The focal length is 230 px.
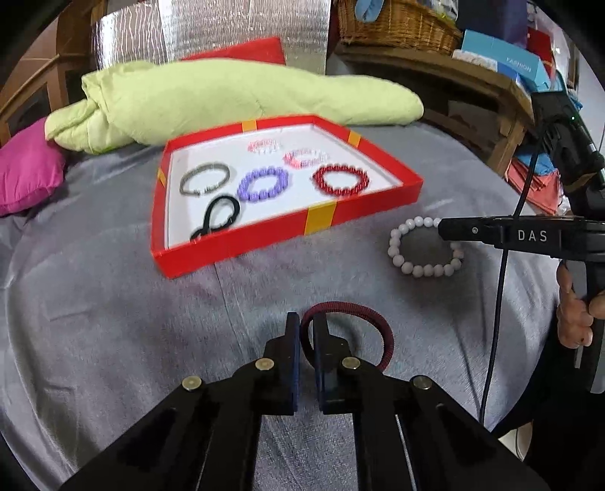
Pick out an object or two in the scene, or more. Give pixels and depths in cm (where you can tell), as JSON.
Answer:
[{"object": "red tray", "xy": [242, 245], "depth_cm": 17.6}, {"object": "dark red cord bracelet", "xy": [355, 313]}]

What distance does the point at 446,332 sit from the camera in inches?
5.57

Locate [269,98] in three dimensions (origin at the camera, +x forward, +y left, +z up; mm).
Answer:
(344, 60, 292)

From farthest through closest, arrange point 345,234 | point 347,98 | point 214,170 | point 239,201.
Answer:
point 347,98 → point 214,170 → point 239,201 → point 345,234

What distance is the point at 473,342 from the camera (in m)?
0.136

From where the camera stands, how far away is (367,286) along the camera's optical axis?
165 millimetres

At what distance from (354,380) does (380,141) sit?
42.6cm

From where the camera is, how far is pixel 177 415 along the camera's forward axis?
0.050 metres

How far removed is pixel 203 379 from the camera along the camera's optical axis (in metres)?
0.119

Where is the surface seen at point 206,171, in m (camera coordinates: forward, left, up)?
(0.269, 0.125, 0.115)

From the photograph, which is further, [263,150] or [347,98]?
[347,98]

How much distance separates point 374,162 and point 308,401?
282mm

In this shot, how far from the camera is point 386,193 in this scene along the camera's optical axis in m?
0.203

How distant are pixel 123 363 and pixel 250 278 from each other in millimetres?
118

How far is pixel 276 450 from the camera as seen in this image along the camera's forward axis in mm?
97

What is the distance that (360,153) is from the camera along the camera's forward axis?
0.982ft

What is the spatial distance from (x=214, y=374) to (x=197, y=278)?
76 millimetres

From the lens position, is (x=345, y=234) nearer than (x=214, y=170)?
Yes
